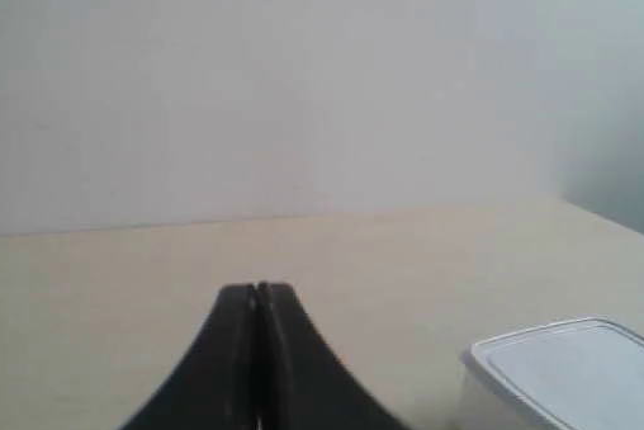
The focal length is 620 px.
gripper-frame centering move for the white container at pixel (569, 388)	right: 21.8 cm / down: 22.5 cm
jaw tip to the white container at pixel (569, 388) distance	40.1 cm
